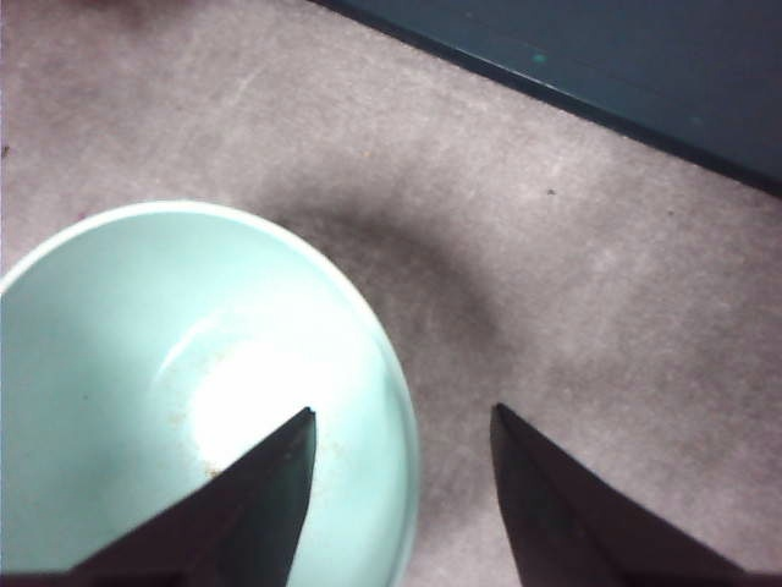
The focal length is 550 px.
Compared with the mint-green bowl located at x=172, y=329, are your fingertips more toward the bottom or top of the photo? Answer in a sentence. The fingertips are nearer the bottom of the photo than the mint-green bowl located at x=172, y=329.
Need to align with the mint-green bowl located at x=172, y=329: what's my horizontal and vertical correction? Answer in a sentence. Lining the jaws up with the mint-green bowl located at x=172, y=329 requires a translation of 7.0 centimeters left and 0.1 centimeters up.
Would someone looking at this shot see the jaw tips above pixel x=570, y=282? No.
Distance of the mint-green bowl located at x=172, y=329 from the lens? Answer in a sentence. The camera sees the mint-green bowl located at x=172, y=329 at a depth of 16.8 centimeters.
